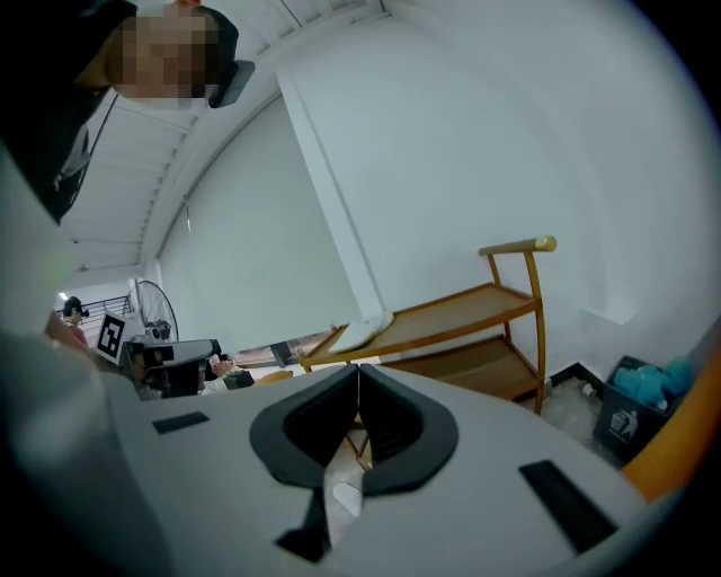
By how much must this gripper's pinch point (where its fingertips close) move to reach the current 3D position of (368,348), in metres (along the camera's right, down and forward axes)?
(0.024, 0.101, 0.282)

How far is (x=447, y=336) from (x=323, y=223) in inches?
30.46

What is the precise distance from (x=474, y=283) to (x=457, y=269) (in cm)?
8.2

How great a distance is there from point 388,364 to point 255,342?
1051mm

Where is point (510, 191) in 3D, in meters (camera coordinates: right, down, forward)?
(0.542, -0.339, 0.455)

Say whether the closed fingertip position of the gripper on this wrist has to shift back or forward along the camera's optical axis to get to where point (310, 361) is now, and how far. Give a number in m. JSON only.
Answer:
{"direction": "forward", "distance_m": 0.338}

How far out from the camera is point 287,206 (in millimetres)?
901

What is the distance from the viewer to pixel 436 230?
0.578m

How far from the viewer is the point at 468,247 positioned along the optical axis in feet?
1.804

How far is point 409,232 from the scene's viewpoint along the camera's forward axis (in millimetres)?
609

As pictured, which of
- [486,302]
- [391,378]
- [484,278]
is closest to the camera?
[391,378]

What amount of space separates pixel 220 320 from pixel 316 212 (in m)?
1.340

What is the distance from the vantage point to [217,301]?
124.2 centimetres

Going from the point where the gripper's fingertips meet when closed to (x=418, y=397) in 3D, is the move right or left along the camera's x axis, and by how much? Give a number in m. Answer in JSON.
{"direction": "right", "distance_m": 0.031}

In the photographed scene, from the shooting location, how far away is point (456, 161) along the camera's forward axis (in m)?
0.505

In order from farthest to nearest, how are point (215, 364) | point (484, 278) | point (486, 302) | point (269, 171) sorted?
point (215, 364), point (269, 171), point (484, 278), point (486, 302)

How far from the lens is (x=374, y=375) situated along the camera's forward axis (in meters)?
0.086

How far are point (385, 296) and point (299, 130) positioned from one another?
95.2 centimetres

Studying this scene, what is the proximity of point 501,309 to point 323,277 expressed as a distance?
77.2cm

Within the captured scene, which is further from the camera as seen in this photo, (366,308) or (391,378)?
(366,308)

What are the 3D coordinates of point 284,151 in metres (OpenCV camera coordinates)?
(-0.493, -0.845, 0.869)

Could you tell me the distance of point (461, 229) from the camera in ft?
1.796

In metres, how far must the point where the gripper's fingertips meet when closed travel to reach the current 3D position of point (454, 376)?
0.518

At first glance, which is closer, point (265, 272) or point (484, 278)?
point (484, 278)

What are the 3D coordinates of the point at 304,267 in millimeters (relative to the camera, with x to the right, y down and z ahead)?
(-316, -91, 911)

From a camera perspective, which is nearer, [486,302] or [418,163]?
[486,302]

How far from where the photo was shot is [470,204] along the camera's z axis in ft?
1.706
